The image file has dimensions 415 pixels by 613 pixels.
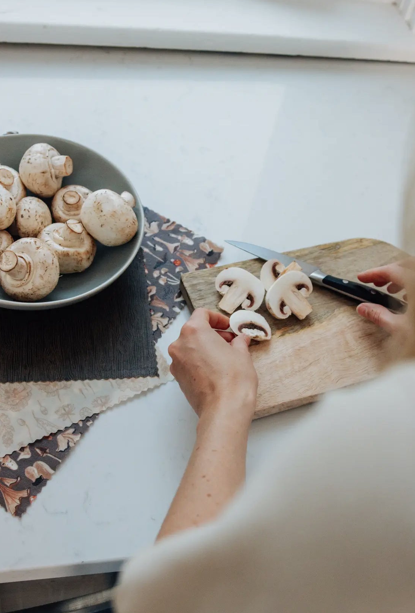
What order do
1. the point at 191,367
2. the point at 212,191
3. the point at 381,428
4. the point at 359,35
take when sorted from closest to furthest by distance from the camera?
the point at 381,428, the point at 191,367, the point at 212,191, the point at 359,35

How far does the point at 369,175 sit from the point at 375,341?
1.40ft

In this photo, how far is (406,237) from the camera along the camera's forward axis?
0.31 metres

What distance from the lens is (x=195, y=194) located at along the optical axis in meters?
0.96

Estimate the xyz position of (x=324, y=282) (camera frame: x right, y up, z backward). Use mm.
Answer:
(168, 35, -811)

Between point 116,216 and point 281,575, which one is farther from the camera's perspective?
point 116,216

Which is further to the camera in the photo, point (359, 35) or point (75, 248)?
point (359, 35)

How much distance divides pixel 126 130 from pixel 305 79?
432mm

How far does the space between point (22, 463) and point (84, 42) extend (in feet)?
2.83

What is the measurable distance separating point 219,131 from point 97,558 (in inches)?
30.8

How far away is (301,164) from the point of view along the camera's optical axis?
3.46 feet

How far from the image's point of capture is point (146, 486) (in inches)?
25.3

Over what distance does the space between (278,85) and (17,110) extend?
20.6 inches

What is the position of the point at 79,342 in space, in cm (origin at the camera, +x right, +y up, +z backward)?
(-17, -5, -74)

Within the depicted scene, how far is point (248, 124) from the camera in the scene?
110 centimetres

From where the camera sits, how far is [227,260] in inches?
34.2

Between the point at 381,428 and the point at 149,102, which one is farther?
the point at 149,102

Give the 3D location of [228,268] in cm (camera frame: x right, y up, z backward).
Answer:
(3, 5, -80)

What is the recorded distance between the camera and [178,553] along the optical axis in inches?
11.6

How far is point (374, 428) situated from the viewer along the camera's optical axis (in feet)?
0.89

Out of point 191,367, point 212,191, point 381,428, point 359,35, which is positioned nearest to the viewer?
point 381,428

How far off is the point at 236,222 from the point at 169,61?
46cm

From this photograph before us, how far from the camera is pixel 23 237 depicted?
0.76m
